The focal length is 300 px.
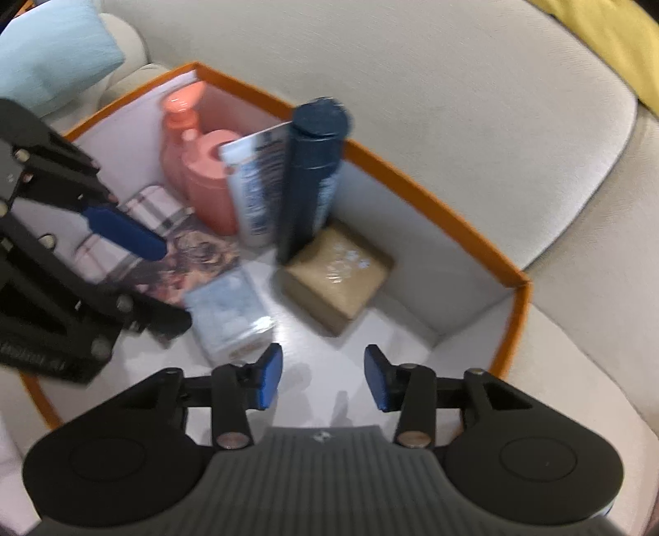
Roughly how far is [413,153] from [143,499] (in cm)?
47.1

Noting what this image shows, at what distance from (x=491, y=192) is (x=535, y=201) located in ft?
0.231

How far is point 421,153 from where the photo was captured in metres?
0.410

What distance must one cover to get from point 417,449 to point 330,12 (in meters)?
0.538

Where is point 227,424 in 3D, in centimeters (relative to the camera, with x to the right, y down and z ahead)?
(-2.1, 3.3, 6.2)

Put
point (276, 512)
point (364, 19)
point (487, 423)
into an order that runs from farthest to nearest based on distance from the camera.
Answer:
point (364, 19) → point (487, 423) → point (276, 512)

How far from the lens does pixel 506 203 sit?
1.252ft

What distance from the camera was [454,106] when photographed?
1.163 ft

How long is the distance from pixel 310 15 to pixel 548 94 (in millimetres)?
381

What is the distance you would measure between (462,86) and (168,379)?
45.7 cm

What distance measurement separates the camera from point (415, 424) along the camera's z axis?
2.41 inches

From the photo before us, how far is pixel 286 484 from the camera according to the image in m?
0.043

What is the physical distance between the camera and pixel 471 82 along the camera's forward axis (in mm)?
323

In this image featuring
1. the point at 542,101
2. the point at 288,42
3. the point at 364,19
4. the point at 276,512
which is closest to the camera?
the point at 276,512

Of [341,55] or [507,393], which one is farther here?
[341,55]

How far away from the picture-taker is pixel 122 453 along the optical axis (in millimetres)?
45

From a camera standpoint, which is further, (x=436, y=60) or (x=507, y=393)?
(x=436, y=60)

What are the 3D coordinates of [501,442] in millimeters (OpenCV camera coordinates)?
(38, 34, 49)

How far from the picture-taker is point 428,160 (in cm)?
41.1

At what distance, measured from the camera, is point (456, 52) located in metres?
0.308

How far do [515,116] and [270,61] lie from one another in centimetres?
41.1

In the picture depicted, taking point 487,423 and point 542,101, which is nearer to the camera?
point 487,423

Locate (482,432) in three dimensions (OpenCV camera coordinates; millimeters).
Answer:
(35, 34, 54)
